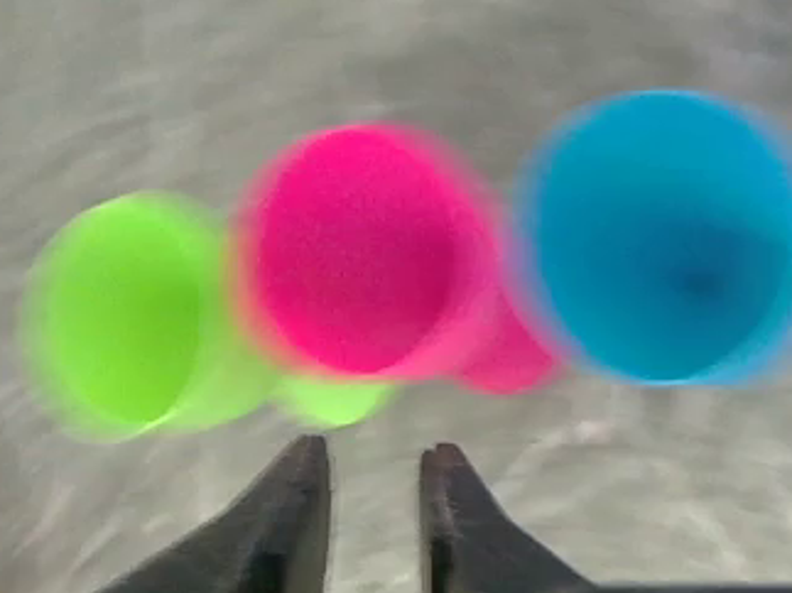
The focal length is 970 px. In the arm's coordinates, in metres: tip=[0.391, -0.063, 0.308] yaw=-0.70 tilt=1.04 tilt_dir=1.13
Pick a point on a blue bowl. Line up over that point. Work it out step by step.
Blue bowl: at (653, 211)
Spot straight below the gripper: (672, 442)
Offset right in the picture ≈ 0.013 m
Offset up in the picture ≈ 0.073 m
Picture right, in the arm's axes = (cos(yaw), sin(yaw)) = (cos(-0.70), sin(-0.70)) = (0.765, -0.644)
Picture up, in the arm's axes = (-sin(yaw), cos(yaw)) = (0.644, 0.765)
Move = offset right × picture right + offset up × picture up = 0.013 × (0.765, -0.644) + 0.073 × (0.644, 0.765) = (0.057, 0.047) m
New position = tip + move = (0.391, -0.063) + (0.057, 0.047) = (0.448, -0.016) m
Length of the move = √(0.057² + 0.047²) = 0.074 m
Lined up already (within 0.02 m)? 0.074 ≥ 0.02, so no
